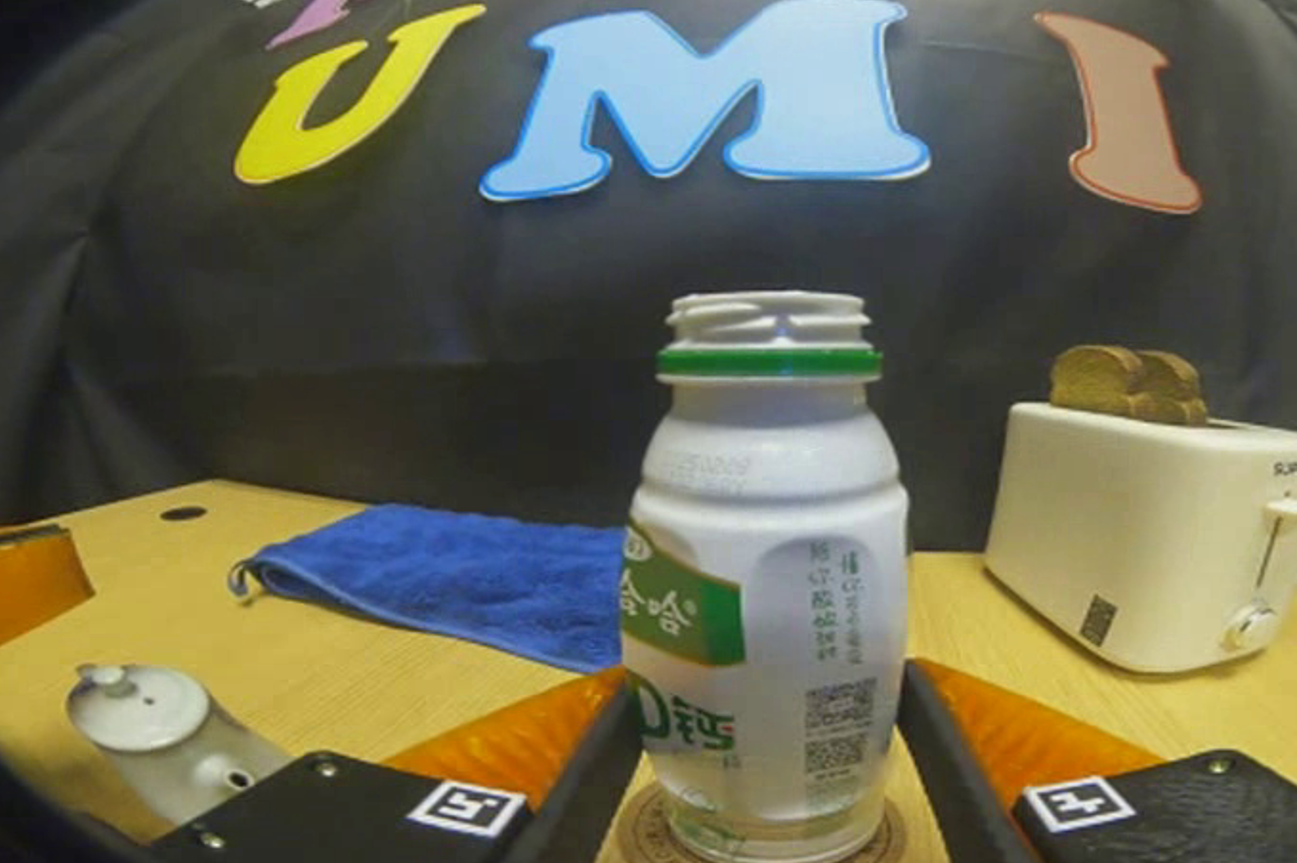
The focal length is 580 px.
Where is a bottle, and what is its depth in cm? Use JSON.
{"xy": [770, 508], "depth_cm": 9.5}
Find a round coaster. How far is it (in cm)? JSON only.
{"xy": [659, 858], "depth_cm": 13.3}
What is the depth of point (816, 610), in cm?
9.7
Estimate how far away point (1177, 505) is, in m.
0.205
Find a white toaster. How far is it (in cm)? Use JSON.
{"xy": [1152, 537], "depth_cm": 21.7}
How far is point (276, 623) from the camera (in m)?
0.244
